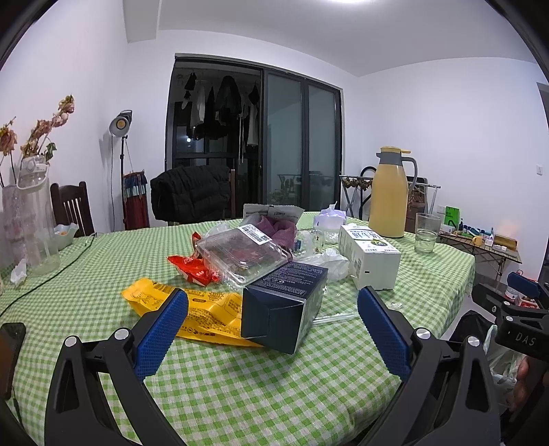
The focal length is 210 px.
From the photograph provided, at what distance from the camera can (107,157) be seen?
1.345 m

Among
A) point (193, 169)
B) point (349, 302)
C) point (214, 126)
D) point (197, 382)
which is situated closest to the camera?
point (197, 382)

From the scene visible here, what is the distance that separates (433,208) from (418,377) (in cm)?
274.5

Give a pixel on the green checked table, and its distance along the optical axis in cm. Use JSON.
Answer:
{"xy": [240, 380], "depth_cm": 15.9}

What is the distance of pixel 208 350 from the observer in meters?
0.196

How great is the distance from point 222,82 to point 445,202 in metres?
3.280

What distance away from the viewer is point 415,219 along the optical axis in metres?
1.964

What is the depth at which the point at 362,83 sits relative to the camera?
2.523m

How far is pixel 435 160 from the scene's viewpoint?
186.0 centimetres

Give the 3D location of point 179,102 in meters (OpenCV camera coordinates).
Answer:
(-1.542, -2.154, 2.839)

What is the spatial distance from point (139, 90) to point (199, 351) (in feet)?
7.338

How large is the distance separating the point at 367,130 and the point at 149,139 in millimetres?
2875

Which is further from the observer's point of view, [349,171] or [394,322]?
[349,171]

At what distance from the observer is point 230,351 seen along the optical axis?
0.198 m

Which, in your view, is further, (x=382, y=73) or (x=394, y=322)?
(x=382, y=73)

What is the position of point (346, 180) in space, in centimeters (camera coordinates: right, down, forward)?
(93.6, -62.2, 247.6)

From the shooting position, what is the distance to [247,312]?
18.8 cm

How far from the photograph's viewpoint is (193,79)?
86.83 inches
